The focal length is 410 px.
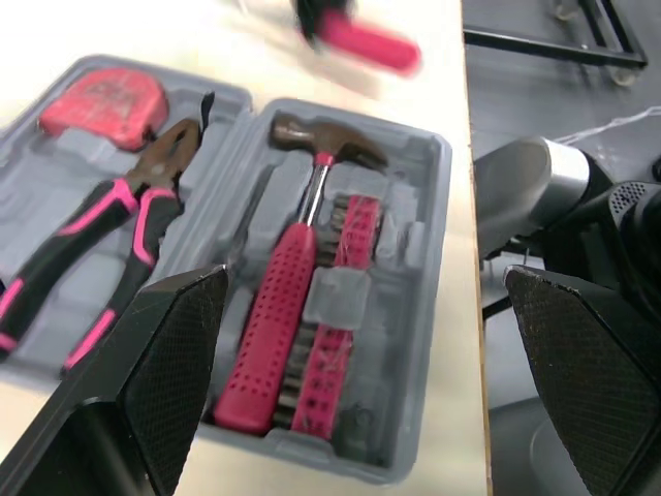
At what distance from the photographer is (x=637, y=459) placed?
0.06 meters

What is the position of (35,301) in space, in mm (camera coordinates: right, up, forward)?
(-134, -27, 181)

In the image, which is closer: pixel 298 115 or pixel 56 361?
pixel 56 361

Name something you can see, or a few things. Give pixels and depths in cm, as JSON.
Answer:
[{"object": "hammer", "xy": [311, 207], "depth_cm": 22.2}]

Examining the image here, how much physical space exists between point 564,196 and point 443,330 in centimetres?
20.8

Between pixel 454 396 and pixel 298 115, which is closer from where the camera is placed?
pixel 454 396

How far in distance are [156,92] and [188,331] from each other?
221 mm

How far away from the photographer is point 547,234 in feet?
1.13

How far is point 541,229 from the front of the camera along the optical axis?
0.36 m

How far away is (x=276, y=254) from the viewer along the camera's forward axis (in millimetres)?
201

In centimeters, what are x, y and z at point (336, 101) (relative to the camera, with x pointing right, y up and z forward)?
(0.3, 10.0, 28.8)

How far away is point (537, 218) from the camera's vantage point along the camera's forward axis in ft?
1.14

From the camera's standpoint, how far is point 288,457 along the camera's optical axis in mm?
151

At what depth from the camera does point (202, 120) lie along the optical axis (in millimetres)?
249

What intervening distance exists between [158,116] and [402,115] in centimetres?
16.2

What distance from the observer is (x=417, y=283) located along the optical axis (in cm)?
20.4

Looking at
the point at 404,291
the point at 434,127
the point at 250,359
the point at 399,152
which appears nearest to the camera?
the point at 250,359

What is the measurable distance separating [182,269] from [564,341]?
162 millimetres
